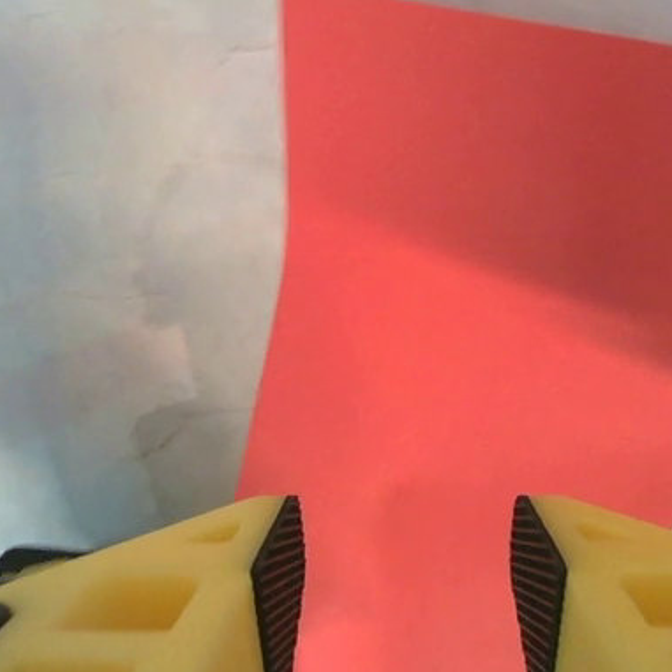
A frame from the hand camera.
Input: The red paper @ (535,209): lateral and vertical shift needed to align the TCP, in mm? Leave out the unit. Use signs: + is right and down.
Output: (24, -26)
